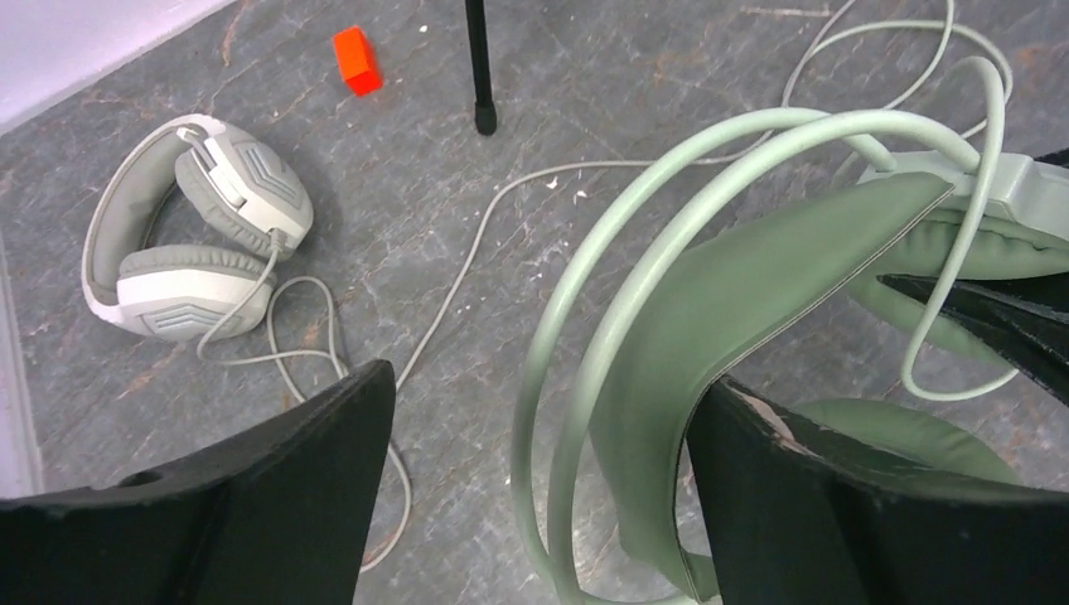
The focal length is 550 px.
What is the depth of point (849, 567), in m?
0.07
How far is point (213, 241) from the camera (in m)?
0.48
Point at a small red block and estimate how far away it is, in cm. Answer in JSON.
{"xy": [358, 68], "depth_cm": 46.6}
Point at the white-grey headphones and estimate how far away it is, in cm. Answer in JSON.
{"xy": [161, 290], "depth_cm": 36.5}
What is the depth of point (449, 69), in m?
0.48
